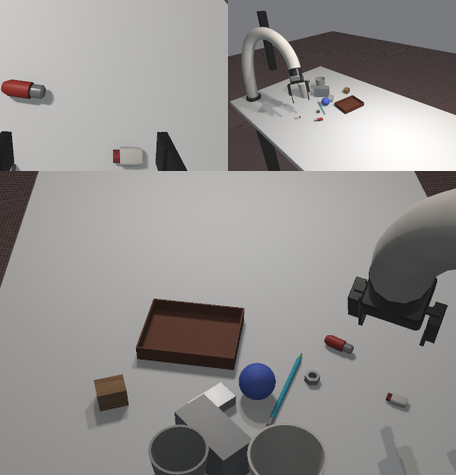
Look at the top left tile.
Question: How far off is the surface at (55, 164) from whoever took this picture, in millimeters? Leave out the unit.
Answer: 229

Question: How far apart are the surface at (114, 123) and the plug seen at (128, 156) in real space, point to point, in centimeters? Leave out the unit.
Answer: 3.4

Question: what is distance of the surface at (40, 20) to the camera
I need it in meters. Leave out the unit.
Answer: 0.257

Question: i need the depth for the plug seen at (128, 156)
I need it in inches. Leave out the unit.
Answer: 8.8

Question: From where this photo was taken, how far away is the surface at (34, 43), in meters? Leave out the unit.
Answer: 0.251

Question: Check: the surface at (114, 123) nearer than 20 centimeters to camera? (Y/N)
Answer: N

